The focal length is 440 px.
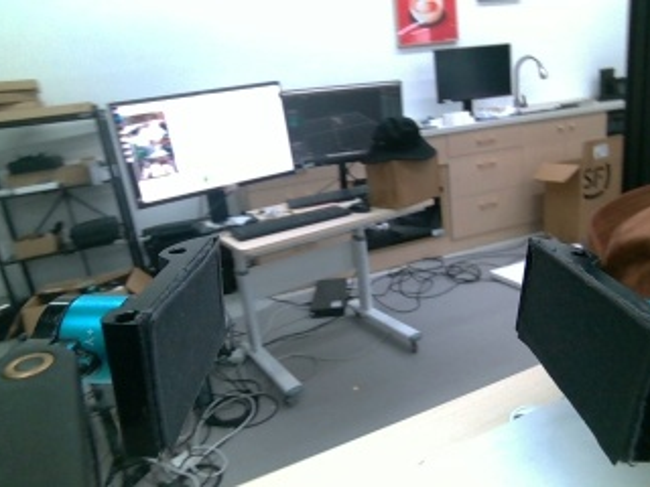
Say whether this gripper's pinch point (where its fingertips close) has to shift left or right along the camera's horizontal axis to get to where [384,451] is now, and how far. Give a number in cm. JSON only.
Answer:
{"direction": "right", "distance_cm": 5.7}

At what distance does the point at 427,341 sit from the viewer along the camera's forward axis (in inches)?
78.75

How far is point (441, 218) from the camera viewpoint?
2.983 meters

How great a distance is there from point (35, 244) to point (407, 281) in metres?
2.185

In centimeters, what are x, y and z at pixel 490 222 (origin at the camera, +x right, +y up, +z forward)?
(114.4, 14.7, 303.0)

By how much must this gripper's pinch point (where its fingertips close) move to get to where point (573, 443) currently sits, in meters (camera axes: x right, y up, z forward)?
(0.251, -0.203, 0.343)

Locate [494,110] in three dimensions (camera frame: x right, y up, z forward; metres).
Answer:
(1.253, 0.982, 3.232)

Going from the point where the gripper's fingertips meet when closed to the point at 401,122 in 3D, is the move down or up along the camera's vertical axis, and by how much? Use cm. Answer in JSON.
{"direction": "up", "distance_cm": 45.0}

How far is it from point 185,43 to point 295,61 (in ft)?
2.344

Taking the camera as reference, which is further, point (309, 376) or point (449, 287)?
point (449, 287)

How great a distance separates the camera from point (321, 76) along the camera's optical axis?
307.4 cm

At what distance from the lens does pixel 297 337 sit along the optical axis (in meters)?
2.178

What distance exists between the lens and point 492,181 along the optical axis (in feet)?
9.712

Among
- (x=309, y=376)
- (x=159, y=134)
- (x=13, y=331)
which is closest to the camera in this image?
(x=159, y=134)

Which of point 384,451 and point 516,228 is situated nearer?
point 384,451

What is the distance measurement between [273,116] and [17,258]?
1.843m

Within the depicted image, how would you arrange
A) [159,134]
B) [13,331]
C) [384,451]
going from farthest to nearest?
[13,331]
[159,134]
[384,451]

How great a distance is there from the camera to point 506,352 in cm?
184.1

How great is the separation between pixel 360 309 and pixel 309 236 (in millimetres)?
870

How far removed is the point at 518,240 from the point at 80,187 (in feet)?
9.748

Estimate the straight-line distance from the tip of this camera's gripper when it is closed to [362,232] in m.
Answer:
1.946

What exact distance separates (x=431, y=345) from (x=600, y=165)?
162.8 centimetres

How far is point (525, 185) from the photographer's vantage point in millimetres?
3037

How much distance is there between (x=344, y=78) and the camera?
10.225 feet

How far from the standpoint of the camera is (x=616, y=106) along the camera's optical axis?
3.214m

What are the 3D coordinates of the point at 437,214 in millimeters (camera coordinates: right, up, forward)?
(766, 200, 2986)
